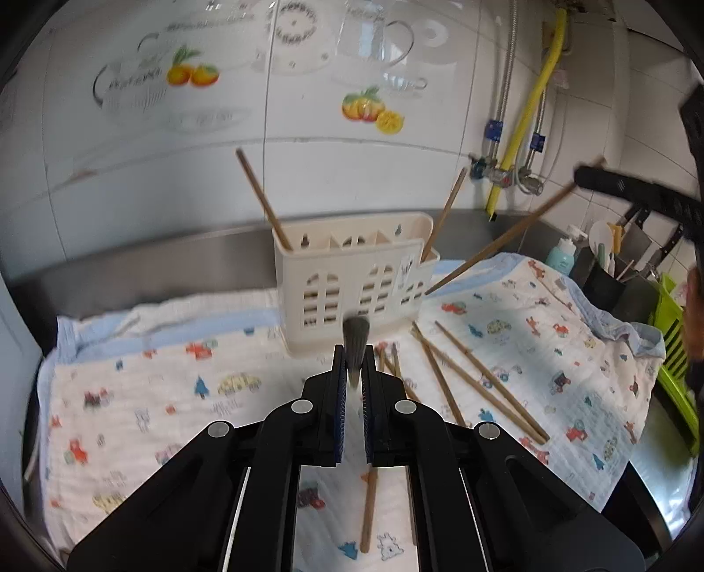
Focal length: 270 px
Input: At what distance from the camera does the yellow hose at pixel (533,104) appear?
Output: 33.9 centimeters
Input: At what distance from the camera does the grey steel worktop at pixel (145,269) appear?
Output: 28.0 centimeters
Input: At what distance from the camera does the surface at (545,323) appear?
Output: 40.8 centimeters
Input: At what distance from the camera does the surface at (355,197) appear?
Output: 39.5 centimeters
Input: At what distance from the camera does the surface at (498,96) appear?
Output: 37.0 centimeters
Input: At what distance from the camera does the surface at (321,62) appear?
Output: 25.3 centimeters
